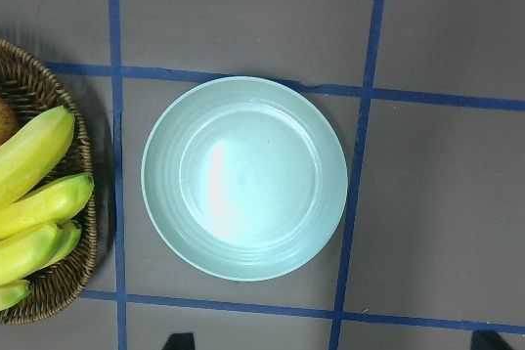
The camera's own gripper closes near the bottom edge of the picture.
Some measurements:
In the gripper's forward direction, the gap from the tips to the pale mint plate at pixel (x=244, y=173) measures 307 mm.
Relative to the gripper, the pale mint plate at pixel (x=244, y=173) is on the left.
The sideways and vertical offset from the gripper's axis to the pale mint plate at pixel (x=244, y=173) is 72 mm to the left and 33 mm up.
